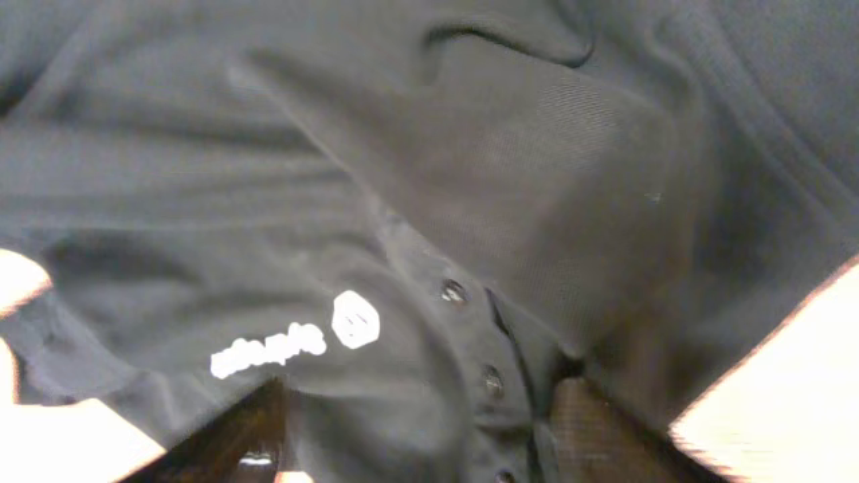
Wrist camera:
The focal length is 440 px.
best vertical move in the frame to get away from the garment at 550,172: down
With respect to the white printed logo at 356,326, the garment at 550,172 is positioned to the right in the frame.
Vertical direction of the white printed logo from the garment at 550,172 in the frame: down
